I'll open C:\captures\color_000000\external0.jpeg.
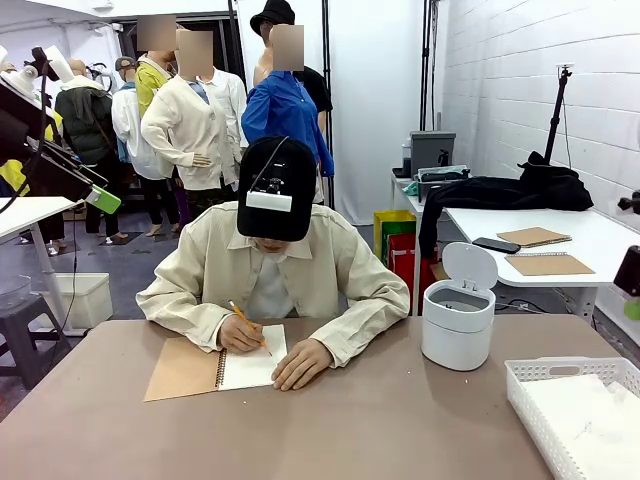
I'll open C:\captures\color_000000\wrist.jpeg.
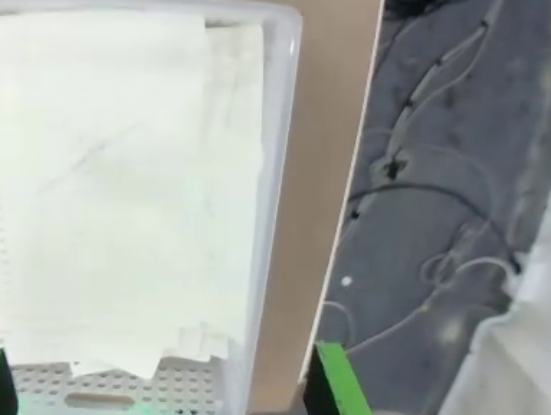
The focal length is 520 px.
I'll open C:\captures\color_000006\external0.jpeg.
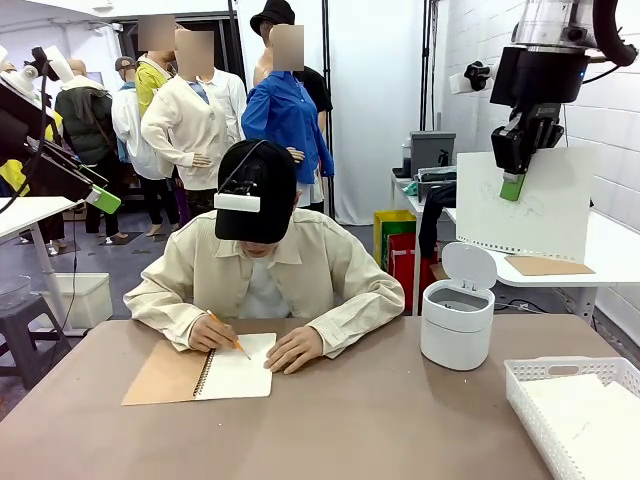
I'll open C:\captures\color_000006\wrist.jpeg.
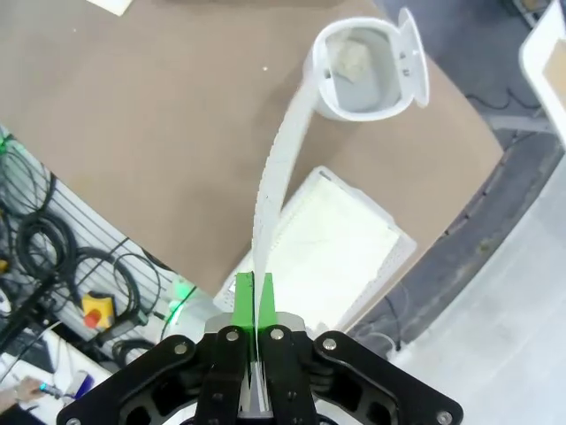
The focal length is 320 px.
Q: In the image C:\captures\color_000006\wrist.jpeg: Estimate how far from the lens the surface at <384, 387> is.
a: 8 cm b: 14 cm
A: a
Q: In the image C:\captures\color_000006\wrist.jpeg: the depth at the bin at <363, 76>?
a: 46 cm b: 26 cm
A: a
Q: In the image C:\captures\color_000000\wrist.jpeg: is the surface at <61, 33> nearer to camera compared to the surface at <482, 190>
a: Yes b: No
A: a
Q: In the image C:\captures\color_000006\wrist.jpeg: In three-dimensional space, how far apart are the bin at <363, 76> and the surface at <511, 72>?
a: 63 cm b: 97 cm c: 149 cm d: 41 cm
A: c
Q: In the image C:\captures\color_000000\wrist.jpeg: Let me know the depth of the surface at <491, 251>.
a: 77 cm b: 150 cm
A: b
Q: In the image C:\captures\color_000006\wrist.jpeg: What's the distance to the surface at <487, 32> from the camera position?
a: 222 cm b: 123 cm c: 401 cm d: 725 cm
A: b
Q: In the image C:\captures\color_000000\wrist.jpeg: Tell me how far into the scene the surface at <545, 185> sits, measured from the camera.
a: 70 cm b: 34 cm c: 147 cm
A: c
